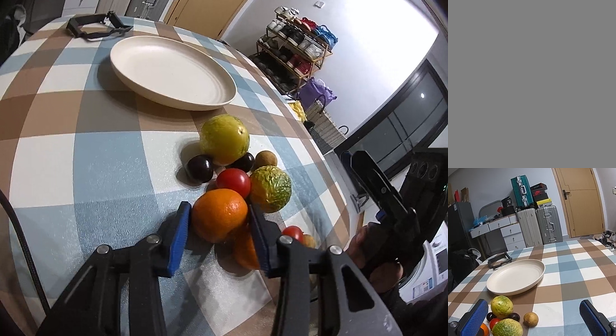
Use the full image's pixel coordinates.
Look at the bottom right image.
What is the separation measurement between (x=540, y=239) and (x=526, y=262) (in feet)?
5.486

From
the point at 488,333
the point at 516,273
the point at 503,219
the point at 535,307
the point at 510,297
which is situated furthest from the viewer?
the point at 503,219

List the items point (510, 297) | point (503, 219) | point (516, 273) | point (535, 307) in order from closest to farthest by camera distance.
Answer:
point (535, 307), point (510, 297), point (516, 273), point (503, 219)

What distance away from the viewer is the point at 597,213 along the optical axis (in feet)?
7.592

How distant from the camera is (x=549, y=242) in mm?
2104

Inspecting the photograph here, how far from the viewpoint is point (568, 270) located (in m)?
0.360

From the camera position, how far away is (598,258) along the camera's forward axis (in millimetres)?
382

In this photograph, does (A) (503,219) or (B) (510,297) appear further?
(A) (503,219)

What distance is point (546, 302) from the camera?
9.62 inches

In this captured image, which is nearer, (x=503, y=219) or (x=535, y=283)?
(x=535, y=283)

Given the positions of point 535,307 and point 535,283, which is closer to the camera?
point 535,307

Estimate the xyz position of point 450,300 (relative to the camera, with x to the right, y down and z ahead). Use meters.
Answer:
(-0.340, 0.182, 0.333)

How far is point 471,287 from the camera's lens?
40.5cm

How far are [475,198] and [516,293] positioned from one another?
2.866 meters

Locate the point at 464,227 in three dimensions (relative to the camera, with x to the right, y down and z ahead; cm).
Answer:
(-142.1, -58.4, 202.2)

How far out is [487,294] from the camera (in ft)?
1.081

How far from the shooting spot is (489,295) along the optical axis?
12.55 inches

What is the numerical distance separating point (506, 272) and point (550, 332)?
319 mm

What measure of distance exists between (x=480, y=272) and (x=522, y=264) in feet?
0.851

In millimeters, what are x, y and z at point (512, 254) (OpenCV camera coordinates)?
(-122, 15, 698)

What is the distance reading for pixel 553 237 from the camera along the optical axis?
207.8 centimetres

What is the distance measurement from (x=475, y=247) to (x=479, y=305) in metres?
2.507

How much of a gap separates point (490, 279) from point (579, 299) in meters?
0.310
